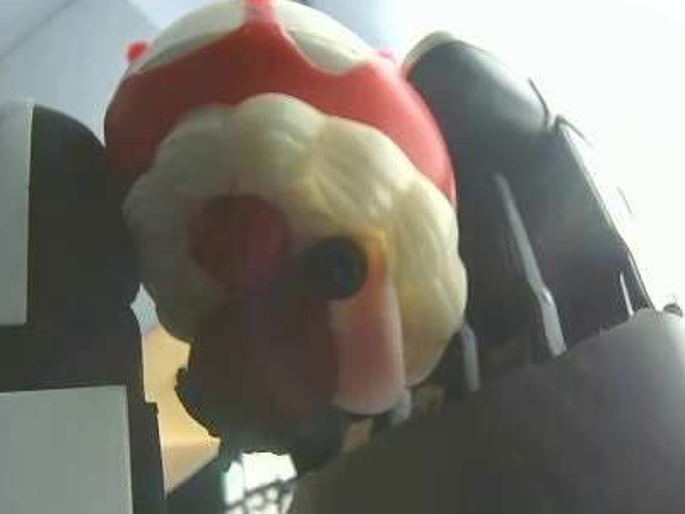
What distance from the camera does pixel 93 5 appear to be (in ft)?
0.941

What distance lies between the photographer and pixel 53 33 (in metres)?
0.284

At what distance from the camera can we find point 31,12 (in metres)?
0.280

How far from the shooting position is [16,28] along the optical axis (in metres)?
0.279

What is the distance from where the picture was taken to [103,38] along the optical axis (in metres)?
0.281

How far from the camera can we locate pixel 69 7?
0.287 metres
